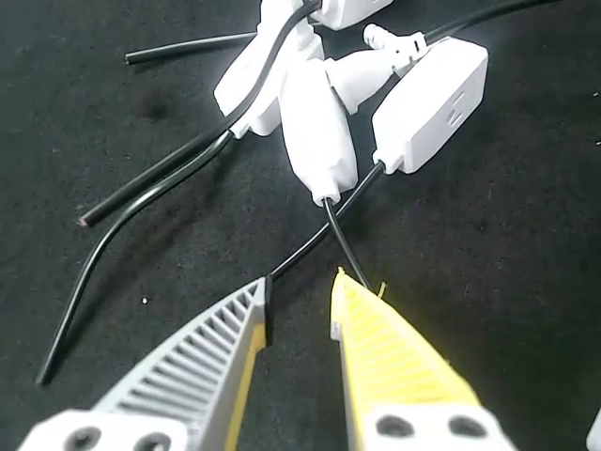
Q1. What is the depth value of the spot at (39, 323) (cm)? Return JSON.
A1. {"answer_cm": 18}

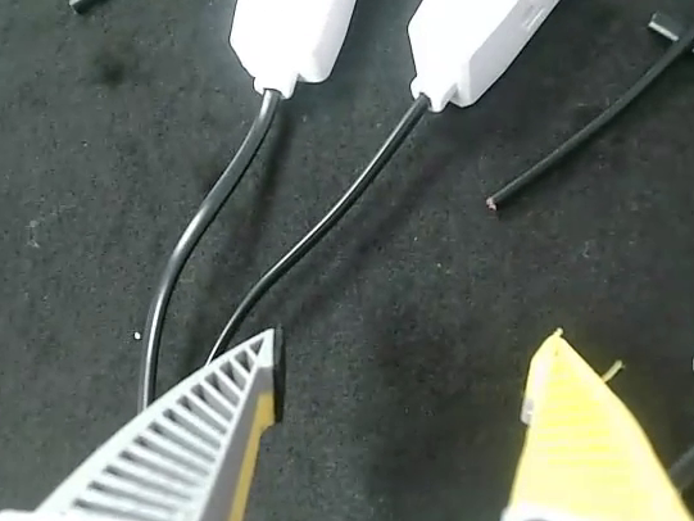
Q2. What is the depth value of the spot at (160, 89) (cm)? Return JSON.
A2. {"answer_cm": 19}

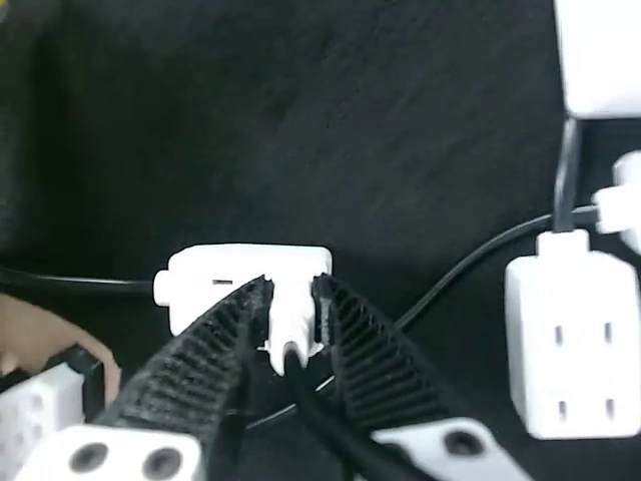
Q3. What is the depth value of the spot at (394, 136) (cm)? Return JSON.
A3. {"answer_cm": 13}

